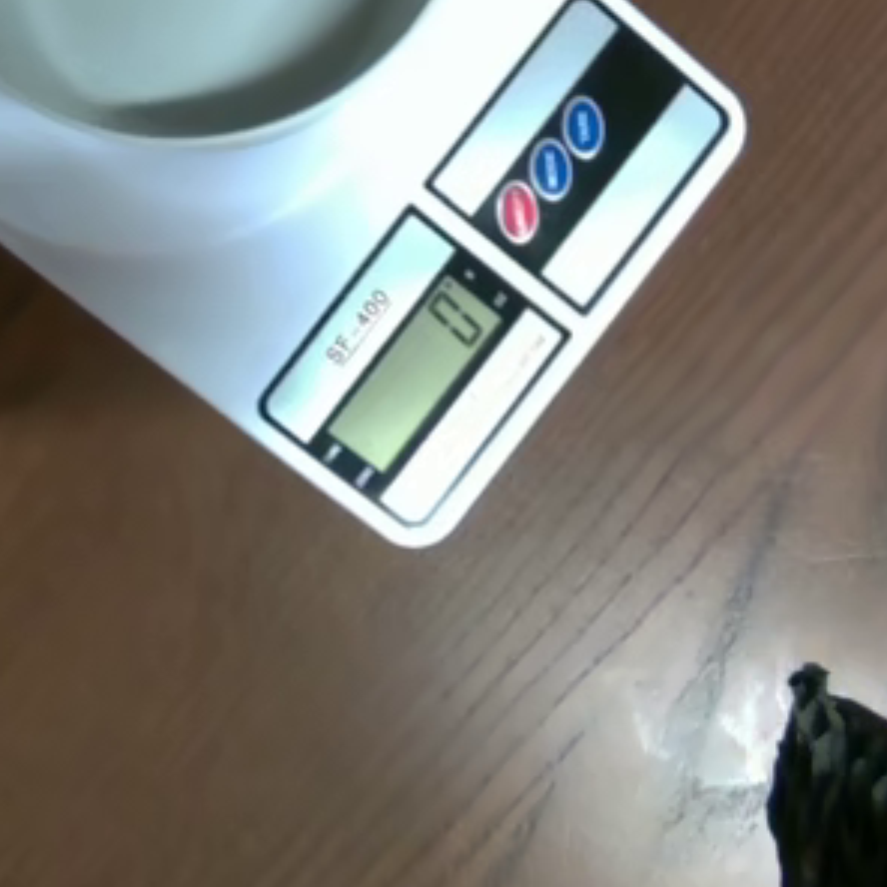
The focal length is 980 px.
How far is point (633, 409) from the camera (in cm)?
27.4
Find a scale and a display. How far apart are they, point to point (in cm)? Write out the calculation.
Scale: pixel (367, 271), depth: about 25.5 cm
Display: pixel (436, 349), depth: about 25.7 cm
Gap in the image plane: about 2.7 cm
Depth gap = 25.7 - 25.5 = 0.2 cm
Total distance = sqrt(gap in the image plane^2 + depth gap^2) = sqrt(2.7^2 + 0.2^2) = 2.7 cm
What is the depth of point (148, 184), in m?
0.239
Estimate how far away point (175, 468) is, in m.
0.273
